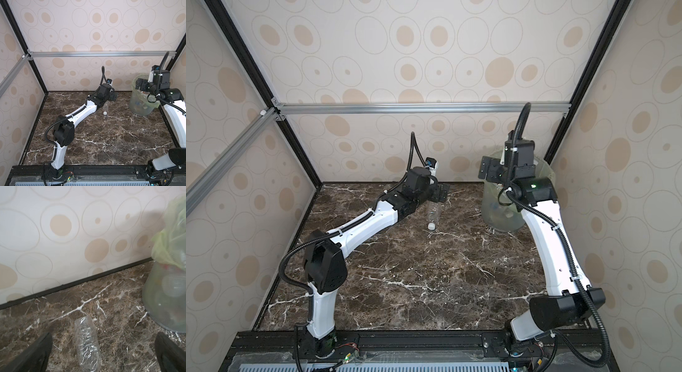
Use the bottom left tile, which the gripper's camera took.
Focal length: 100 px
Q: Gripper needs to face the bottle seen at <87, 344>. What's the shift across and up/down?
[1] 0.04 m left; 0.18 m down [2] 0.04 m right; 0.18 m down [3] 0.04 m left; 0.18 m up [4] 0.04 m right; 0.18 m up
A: [1] 0.04 m left; 0.18 m down
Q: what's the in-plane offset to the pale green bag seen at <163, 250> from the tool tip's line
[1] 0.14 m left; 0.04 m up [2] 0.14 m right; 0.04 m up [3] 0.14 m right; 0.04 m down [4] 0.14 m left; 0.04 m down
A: [2] 0.14 m right; 0.04 m up
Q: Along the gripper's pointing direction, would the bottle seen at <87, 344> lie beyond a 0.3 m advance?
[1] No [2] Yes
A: [1] No
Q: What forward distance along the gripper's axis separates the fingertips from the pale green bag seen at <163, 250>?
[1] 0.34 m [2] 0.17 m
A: [2] 0.17 m
